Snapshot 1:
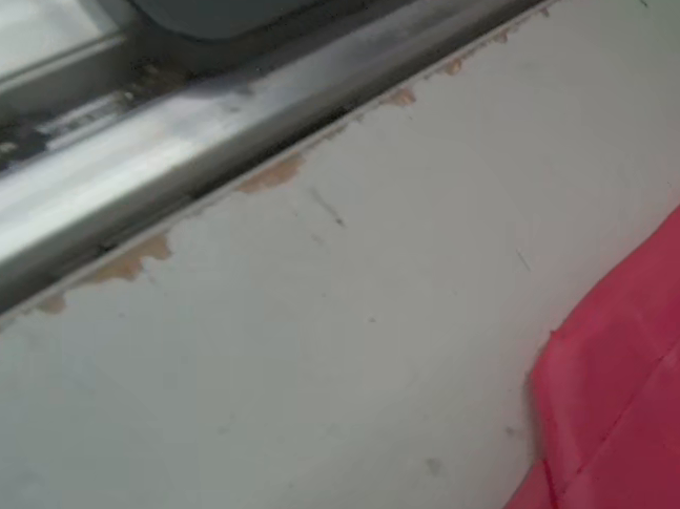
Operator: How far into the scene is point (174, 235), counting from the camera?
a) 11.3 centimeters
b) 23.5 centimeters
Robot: a
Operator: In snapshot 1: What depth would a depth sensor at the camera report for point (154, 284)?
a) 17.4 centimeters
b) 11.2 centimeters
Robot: b
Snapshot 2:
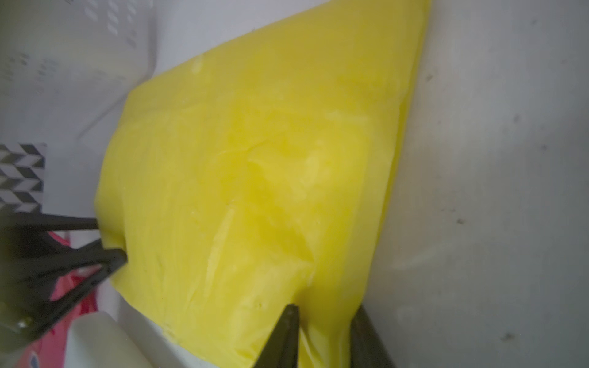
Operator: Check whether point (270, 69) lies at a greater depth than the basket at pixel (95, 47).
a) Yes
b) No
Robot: b
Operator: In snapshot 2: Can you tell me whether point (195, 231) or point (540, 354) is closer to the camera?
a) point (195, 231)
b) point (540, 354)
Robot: b
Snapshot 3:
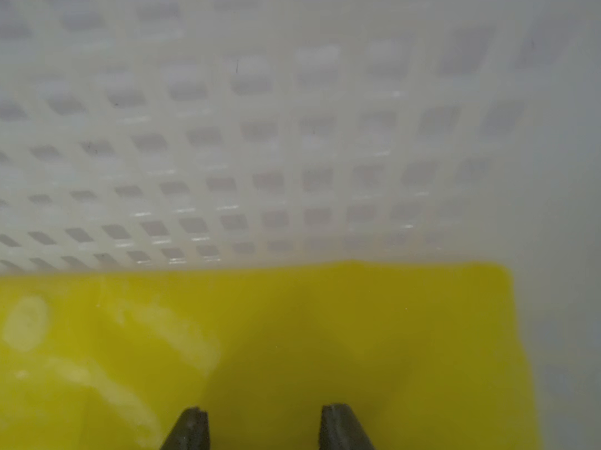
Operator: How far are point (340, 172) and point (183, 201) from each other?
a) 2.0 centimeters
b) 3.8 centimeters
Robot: b
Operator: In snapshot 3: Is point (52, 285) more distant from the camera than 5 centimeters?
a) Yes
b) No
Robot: a
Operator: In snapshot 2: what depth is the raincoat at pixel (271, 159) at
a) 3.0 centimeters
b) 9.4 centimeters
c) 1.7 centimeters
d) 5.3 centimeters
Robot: b
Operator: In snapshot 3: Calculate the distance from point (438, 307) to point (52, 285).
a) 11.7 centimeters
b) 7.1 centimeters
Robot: a
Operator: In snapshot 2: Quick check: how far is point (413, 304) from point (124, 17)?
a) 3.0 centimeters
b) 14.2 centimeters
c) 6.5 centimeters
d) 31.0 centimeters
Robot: d
